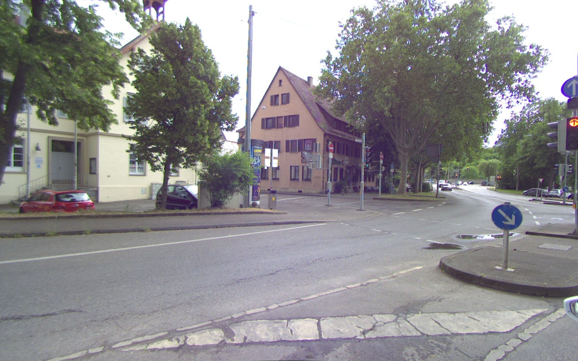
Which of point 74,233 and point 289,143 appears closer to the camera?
point 74,233

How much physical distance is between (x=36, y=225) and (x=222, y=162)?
6106mm

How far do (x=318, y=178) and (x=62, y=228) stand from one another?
2678 cm

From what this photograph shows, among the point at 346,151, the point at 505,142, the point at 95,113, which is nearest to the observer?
the point at 95,113

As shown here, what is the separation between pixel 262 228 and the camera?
29.3 feet

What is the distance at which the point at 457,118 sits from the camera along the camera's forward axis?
27.3 metres

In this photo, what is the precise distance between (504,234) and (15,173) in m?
26.2

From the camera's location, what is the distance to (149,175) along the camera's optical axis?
2299 cm

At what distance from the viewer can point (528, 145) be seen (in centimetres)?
5895

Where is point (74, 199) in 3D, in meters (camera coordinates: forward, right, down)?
(12.40, -9.07, 0.69)

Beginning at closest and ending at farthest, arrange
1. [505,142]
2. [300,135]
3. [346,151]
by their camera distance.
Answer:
[300,135], [346,151], [505,142]

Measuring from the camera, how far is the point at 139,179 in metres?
22.5

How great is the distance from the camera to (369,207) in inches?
691

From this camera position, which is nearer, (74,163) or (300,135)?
(74,163)

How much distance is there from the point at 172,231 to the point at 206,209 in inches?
125

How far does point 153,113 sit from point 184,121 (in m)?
1.16

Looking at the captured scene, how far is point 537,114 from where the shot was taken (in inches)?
2825

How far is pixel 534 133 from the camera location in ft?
195

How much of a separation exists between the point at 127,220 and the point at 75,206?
3.24 meters

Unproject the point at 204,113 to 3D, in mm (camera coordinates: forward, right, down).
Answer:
(11787, -3433, -2659)

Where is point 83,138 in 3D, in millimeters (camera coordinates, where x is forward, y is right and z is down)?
(21703, -15208, -3101)

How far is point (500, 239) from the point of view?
315 inches

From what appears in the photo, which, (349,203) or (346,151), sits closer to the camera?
(349,203)
